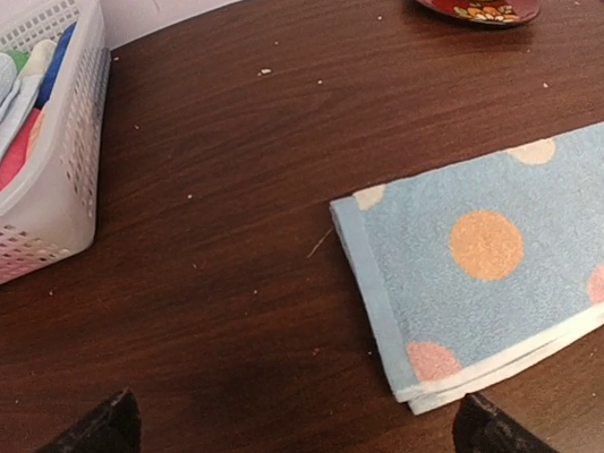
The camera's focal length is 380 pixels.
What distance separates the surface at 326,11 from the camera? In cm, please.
That's 36.9 centimetres.
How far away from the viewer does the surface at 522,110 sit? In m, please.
The camera is 0.260 metres from the surface at 522,110.
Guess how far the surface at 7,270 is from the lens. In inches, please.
I'd estimate 8.7 inches.
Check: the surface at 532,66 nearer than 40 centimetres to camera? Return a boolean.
true
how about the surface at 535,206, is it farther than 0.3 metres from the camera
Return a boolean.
false
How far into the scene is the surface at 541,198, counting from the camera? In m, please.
About 0.210 metres from the camera.
